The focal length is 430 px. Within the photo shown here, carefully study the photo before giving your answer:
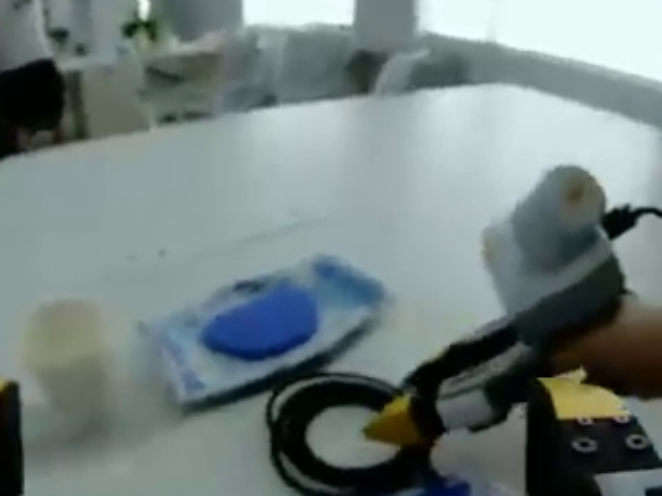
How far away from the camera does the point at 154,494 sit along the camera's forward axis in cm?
23.0

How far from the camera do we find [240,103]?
2.523 m

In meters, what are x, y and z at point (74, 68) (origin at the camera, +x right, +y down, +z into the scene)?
(-1.703, -1.192, 2.361)

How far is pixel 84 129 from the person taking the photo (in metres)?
2.585

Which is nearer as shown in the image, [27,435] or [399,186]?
[27,435]

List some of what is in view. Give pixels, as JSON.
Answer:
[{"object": "cable", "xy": [319, 431]}]

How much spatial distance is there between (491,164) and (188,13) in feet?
18.157

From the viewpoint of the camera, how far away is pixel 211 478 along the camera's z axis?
24.9 cm

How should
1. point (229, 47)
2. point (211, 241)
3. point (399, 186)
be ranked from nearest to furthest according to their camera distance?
1. point (211, 241)
2. point (399, 186)
3. point (229, 47)

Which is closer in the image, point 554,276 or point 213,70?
point 554,276

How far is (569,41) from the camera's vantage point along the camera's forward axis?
1.937 meters

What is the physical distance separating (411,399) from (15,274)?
44.7 centimetres

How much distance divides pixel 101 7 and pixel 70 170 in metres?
4.995

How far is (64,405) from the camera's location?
245mm

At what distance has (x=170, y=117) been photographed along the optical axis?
265.5 centimetres

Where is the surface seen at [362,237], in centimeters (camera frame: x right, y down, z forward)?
(4.0, -1.3, 54.3)

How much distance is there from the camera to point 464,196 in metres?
0.674
